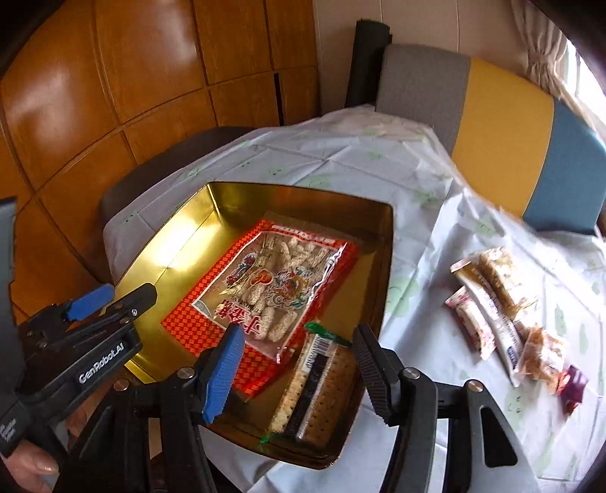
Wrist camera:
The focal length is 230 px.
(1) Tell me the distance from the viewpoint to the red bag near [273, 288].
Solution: 0.232m.
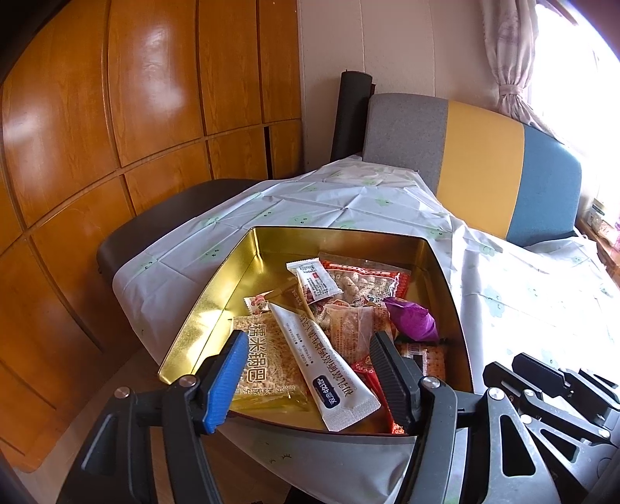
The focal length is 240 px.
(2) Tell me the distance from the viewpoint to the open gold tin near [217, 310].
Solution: 0.283m.
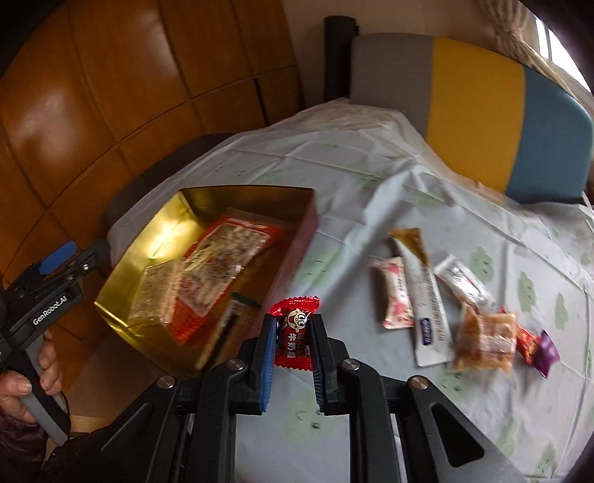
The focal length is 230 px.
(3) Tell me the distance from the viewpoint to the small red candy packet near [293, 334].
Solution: 0.109m.
